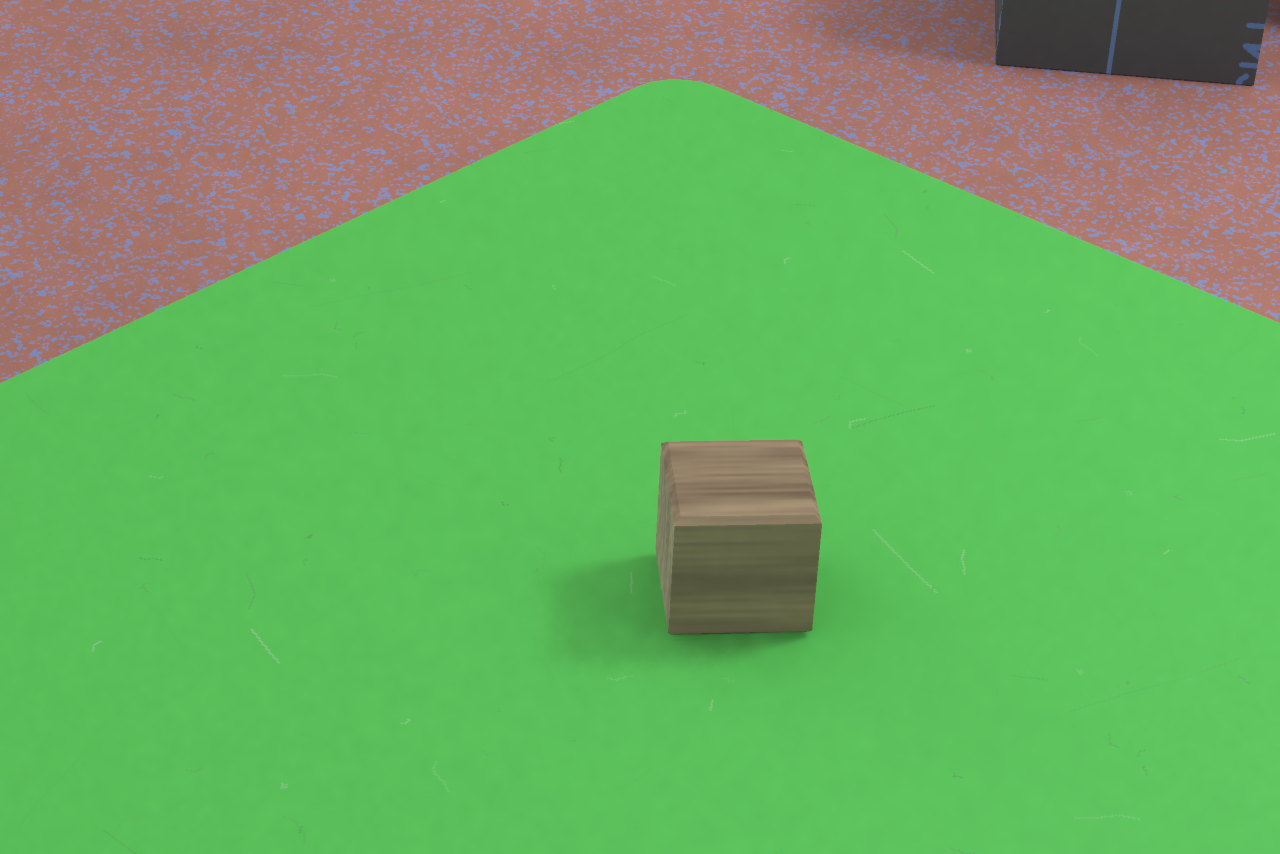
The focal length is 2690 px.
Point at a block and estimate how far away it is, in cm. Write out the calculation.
Pixel: (737, 537)
Opposite edges: (737, 440), (740, 633)
Size in pixels = √((740 − 737)² + (633 − 440)²) = 193 px
True size ≈ 4.3 cm
Depth = focal length × true size / size in pixels = 2690 × 4.3 / 193 = 59.9 cm
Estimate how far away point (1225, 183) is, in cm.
79.2
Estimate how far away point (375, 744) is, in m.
0.564
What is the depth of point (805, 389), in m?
0.687
